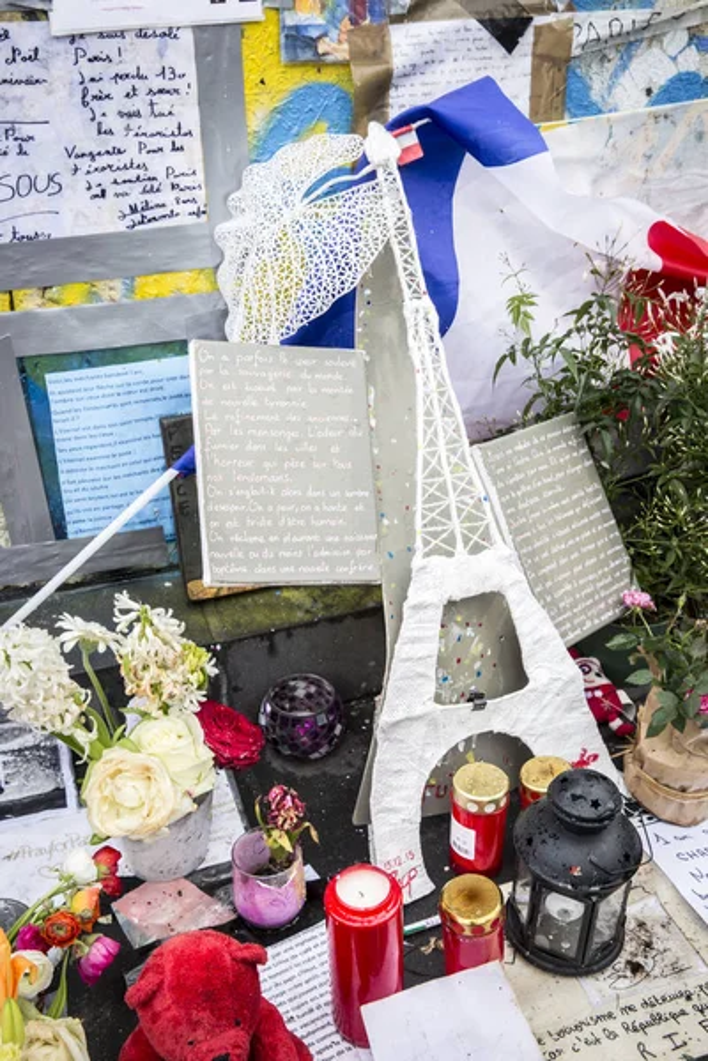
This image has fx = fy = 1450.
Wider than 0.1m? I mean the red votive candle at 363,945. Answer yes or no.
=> No.
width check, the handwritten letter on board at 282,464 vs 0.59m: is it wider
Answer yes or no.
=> No.
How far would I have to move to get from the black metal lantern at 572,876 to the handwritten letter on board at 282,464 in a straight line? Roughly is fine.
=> Best guess: 0.5m.
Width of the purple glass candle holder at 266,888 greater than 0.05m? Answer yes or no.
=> Yes.
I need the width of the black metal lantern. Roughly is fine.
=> About 0.1m, judging by the image.
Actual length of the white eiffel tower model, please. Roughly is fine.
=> I'd put the white eiffel tower model at 0.8m.
